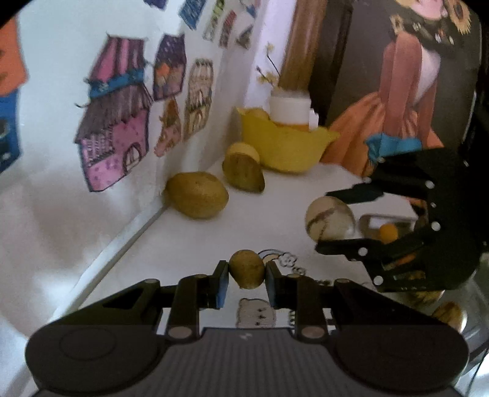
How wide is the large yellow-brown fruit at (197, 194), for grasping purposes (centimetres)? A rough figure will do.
roughly 7 cm
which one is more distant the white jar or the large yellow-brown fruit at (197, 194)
the white jar
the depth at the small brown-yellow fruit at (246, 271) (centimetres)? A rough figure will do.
roughly 13 cm
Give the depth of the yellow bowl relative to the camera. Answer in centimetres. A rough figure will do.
roughly 39 cm
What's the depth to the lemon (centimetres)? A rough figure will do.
roughly 38 cm
